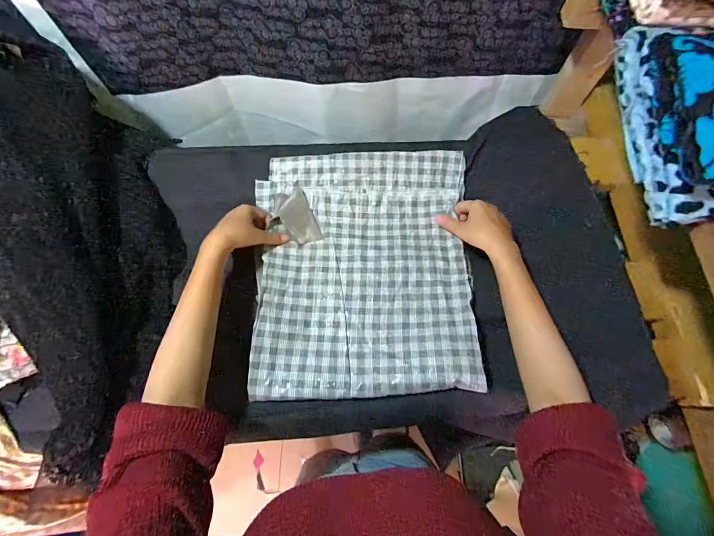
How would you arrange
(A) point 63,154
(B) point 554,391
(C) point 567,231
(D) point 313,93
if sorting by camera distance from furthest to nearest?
(D) point 313,93
(C) point 567,231
(A) point 63,154
(B) point 554,391

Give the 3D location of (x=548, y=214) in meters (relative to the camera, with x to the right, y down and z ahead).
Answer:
(0.313, -0.088, 0.564)

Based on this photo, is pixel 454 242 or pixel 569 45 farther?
pixel 569 45

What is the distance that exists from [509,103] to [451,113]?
0.13 meters

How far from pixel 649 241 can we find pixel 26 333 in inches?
33.14

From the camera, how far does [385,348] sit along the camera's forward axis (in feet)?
1.54

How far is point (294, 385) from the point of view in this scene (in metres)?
0.45

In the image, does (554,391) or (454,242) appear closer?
(554,391)

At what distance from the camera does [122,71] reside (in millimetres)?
649

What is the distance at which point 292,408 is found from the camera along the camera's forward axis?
45.7 centimetres

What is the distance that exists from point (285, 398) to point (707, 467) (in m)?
0.58

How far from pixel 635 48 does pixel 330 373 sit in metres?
0.49

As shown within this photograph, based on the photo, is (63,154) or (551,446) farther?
(63,154)

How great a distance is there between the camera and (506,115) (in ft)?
2.15

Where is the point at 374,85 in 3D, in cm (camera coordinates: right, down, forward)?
(3.6, -37.4, 70.9)

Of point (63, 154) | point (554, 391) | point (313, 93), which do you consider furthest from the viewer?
point (313, 93)

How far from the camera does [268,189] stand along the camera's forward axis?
1.883ft

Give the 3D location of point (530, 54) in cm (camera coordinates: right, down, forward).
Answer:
(32.0, -39.3, 63.6)

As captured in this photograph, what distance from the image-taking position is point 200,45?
0.64 m

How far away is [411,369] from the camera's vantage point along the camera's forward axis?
0.45m

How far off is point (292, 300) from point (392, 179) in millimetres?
258

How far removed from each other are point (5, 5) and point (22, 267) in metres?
0.45

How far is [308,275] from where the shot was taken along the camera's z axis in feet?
1.71
